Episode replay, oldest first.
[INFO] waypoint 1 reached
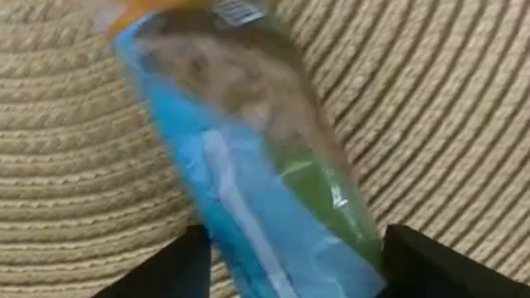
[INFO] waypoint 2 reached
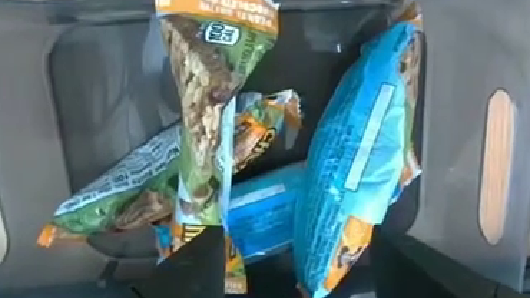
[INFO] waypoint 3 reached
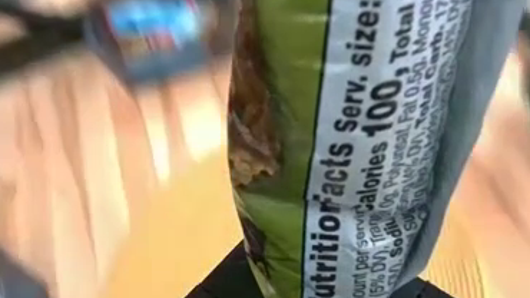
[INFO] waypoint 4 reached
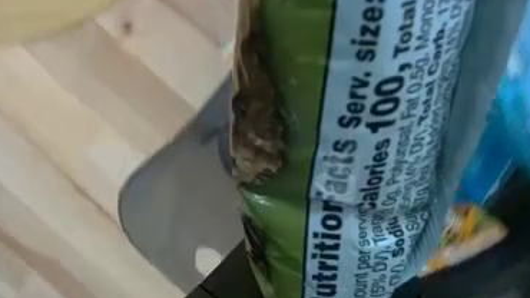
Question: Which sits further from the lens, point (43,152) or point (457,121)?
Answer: point (43,152)

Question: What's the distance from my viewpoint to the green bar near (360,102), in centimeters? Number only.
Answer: 5.3

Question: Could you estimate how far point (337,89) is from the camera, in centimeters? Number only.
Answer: 5.2

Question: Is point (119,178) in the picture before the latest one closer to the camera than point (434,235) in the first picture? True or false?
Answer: false

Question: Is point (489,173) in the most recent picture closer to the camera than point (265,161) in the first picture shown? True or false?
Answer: false

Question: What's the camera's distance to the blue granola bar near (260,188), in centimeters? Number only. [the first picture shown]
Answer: 8.6

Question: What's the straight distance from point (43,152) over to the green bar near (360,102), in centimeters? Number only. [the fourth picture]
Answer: 27.2

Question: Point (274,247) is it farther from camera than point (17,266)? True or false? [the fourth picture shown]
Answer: false

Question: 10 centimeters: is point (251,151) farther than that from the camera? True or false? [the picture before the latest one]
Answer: false

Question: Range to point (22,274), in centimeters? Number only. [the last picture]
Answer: 32.2

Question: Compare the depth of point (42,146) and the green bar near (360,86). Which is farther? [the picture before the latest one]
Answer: point (42,146)

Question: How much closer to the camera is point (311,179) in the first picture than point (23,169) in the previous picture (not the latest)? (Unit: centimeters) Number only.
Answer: 49.6

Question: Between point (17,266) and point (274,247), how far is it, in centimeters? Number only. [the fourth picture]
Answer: 32.0

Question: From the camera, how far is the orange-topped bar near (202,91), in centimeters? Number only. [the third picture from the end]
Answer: 15.5

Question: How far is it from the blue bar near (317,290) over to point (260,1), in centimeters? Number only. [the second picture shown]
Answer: 10.5

